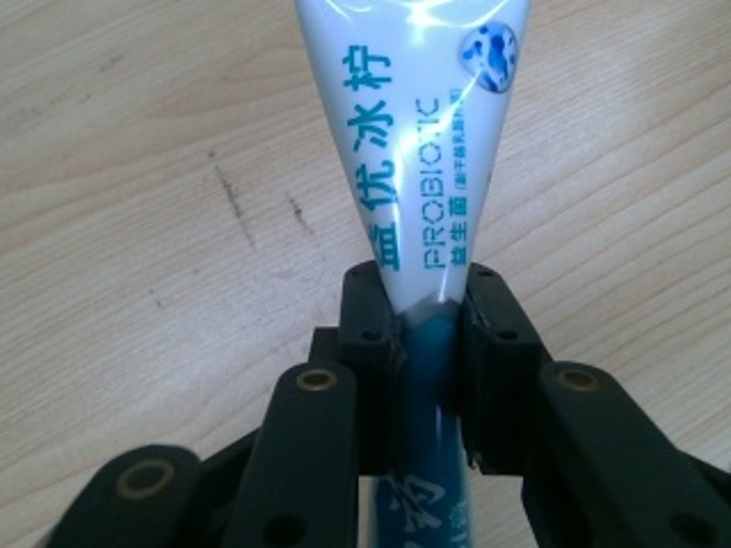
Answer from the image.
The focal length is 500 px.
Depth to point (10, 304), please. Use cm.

19.2 centimetres

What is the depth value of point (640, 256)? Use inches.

7.3 inches

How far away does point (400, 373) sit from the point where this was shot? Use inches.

3.6 inches

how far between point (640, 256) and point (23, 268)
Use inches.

9.3 inches

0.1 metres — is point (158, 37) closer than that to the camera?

nope

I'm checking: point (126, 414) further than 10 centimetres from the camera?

yep

